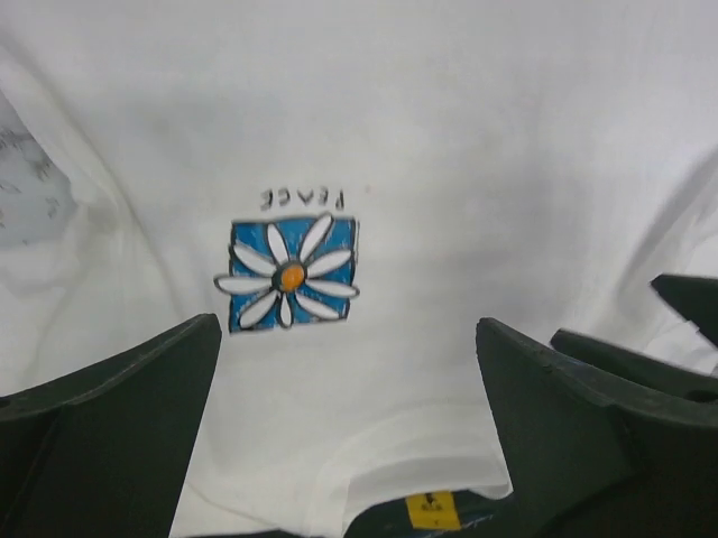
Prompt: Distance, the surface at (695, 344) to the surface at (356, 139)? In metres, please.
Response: 0.394 m

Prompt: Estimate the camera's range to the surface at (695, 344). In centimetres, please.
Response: 41.5 cm

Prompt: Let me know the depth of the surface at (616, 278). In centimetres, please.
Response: 35.0 cm

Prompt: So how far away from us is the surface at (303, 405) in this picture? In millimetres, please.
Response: 301 mm

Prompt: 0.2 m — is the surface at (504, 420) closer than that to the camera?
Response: yes

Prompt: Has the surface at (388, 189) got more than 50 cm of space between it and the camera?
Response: no

